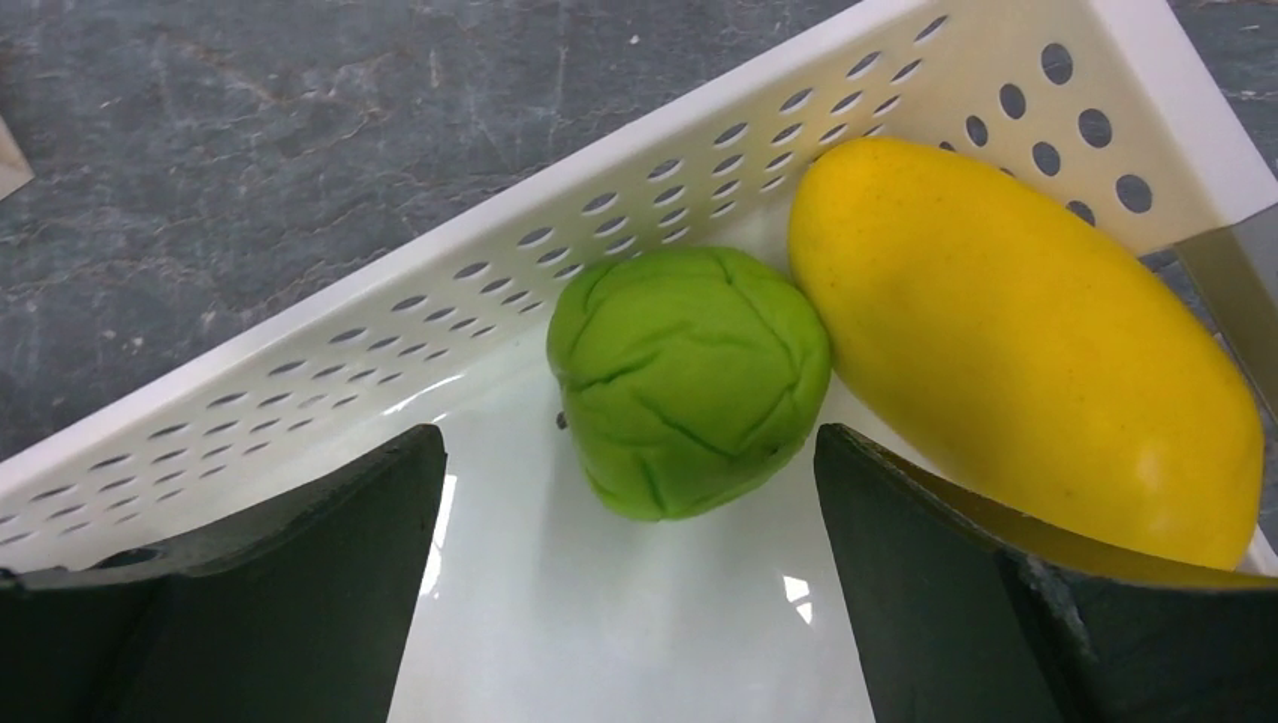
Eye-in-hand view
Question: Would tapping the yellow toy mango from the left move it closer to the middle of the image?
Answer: No.

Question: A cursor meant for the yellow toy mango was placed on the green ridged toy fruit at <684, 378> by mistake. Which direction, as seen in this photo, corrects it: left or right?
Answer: Right.

